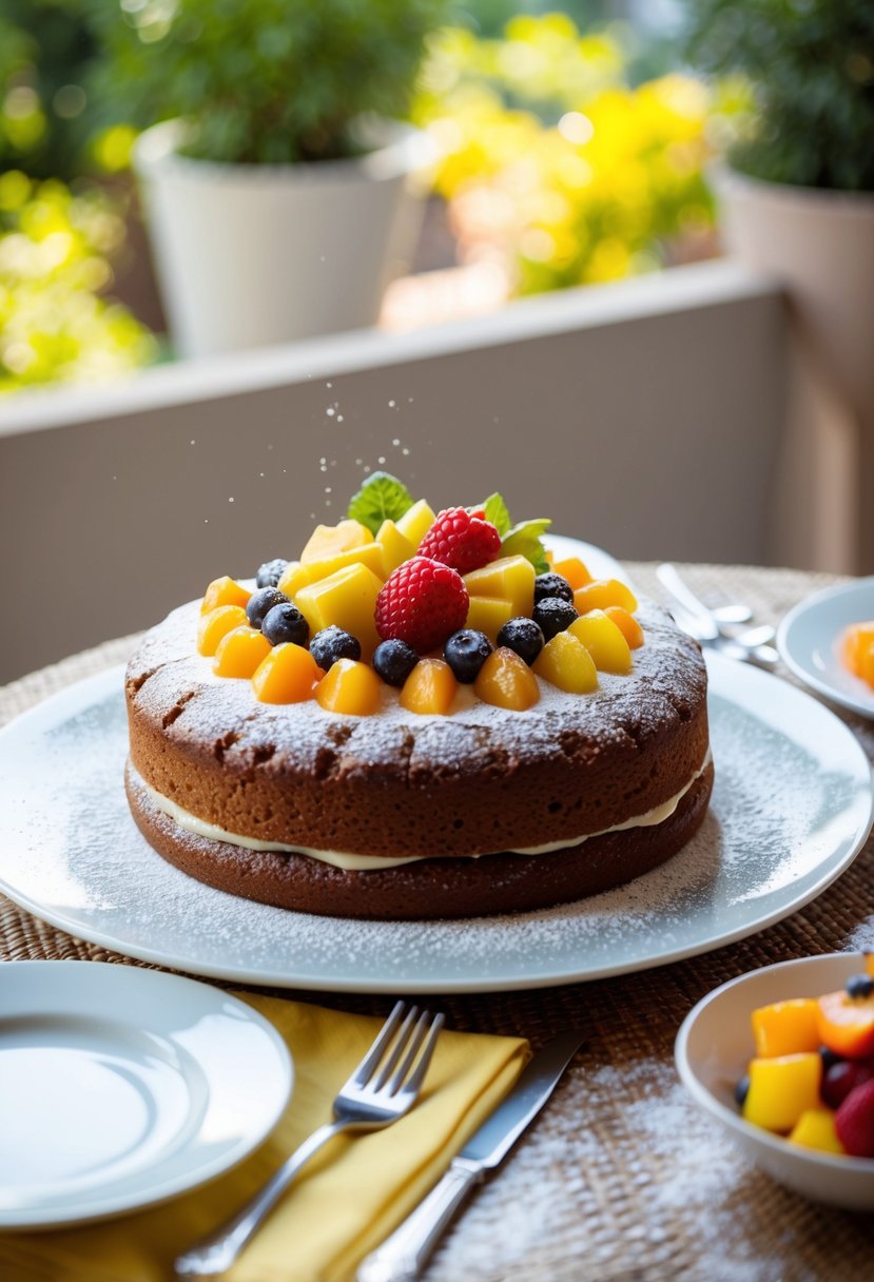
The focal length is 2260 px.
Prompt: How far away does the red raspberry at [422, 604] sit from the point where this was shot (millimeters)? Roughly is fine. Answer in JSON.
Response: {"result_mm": 804}

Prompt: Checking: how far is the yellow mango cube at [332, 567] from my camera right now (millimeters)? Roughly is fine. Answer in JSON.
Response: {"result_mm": 853}

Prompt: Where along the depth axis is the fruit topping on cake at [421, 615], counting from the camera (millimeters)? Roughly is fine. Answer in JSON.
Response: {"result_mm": 806}

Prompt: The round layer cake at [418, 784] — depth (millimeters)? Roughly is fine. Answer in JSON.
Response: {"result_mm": 771}

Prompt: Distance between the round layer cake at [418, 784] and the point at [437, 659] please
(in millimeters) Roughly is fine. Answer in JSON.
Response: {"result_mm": 60}

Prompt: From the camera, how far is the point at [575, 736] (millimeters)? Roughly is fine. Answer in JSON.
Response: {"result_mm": 790}

